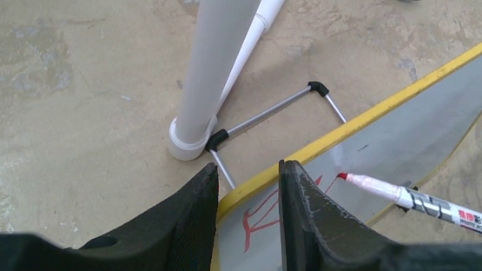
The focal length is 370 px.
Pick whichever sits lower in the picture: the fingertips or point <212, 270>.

point <212, 270>

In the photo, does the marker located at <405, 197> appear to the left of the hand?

nope

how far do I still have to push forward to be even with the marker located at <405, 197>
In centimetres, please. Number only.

0.8

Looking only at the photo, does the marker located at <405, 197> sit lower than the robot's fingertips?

yep

